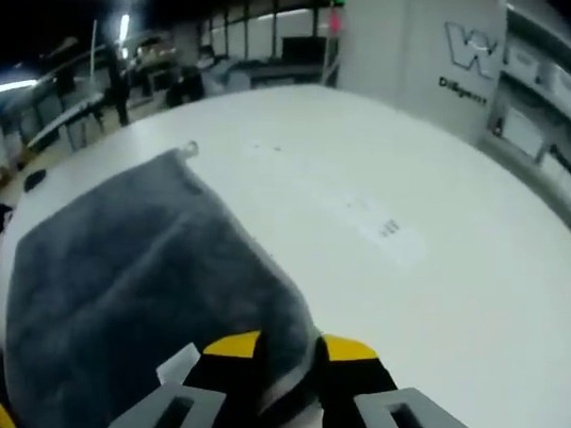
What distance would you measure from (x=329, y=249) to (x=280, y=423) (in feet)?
0.466

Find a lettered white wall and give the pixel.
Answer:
(468, 58)

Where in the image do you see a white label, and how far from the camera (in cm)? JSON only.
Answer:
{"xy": [177, 363], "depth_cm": 10.7}

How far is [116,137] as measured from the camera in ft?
1.489

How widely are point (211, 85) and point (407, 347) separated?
2769mm

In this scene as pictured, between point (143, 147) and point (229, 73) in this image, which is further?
point (229, 73)

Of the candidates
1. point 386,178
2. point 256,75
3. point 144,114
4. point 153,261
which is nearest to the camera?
point 153,261

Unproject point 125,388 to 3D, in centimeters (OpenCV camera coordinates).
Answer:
(-10.6, 11.1, 8.5)

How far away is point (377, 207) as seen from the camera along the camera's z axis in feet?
0.777

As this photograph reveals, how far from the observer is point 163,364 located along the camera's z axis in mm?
104

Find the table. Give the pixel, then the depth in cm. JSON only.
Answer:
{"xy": [389, 202], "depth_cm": 24.4}

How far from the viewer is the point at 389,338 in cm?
13.0

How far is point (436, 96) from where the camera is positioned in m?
1.639

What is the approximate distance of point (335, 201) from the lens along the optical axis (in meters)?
0.242

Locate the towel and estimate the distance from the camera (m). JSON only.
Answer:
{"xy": [143, 286], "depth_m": 0.140}

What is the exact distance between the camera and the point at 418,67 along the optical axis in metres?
1.614

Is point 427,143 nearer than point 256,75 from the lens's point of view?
Yes

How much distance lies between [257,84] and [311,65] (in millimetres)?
728

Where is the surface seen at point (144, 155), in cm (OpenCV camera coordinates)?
(-25.3, -11.0, 34.1)

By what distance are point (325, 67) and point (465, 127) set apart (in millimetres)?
1640

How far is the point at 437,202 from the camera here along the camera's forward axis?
9.87 inches
